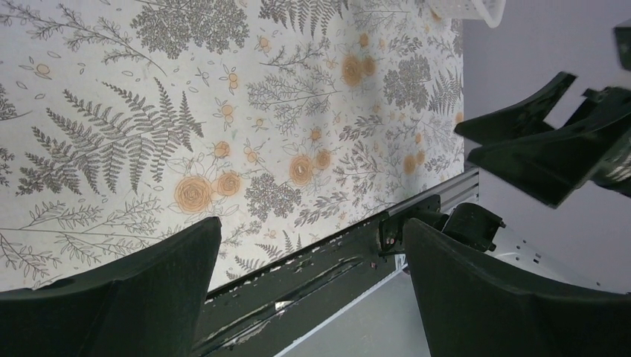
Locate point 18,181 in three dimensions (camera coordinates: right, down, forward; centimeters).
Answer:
(-23.1, 0.0, 24.5)

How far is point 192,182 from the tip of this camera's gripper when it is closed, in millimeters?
227

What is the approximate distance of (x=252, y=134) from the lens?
376mm

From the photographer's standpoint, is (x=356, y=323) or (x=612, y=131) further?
(x=356, y=323)

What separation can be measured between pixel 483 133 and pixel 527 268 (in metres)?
0.251

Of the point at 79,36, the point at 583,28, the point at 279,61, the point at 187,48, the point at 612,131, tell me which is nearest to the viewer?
the point at 612,131

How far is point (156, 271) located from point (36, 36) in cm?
26.7

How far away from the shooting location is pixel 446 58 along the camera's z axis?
2.146ft

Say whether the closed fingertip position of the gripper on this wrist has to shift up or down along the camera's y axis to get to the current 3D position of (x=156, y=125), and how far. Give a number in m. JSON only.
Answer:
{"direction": "up", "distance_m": 0.073}

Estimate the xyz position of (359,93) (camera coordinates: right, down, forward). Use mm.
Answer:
(65, -137, 493)

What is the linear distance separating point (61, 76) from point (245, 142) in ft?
0.572

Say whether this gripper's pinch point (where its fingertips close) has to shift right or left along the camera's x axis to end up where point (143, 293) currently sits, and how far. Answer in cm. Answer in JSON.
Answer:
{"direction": "left", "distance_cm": 4.4}

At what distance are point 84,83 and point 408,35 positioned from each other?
19.52 inches

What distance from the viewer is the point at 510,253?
48.5 cm

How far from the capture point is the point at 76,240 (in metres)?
0.273

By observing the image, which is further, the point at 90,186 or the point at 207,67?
the point at 207,67

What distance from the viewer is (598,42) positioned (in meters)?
0.587

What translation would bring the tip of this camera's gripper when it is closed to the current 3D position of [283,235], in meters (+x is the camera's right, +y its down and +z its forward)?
(-0.042, 0.051, 0.272)

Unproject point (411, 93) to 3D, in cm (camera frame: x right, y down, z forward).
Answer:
(17.3, -16.2, 58.4)

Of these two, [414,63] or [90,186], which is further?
[414,63]

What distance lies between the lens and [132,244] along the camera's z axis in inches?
11.89

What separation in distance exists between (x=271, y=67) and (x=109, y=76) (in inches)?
6.77

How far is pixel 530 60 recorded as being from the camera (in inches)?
26.39

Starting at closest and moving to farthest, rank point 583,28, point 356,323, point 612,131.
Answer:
point 612,131
point 356,323
point 583,28

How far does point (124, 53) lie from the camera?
0.282 meters

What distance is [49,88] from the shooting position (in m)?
0.251

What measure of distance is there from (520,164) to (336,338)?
0.386 m
